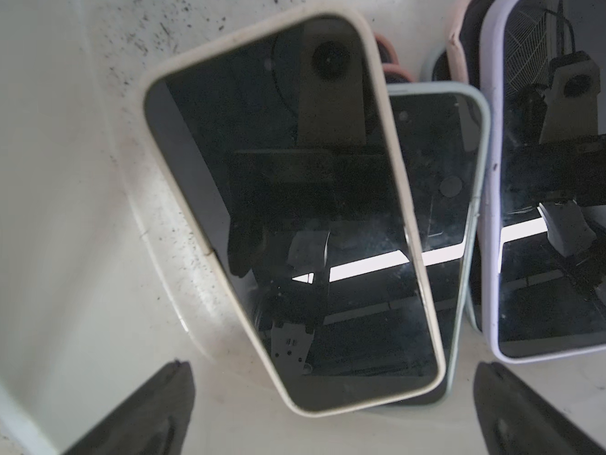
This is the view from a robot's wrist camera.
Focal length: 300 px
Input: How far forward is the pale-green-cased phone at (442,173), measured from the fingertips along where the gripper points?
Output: 3.5 cm
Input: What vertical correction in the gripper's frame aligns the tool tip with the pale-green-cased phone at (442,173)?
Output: 4.7 cm up
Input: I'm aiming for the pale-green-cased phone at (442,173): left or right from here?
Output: right
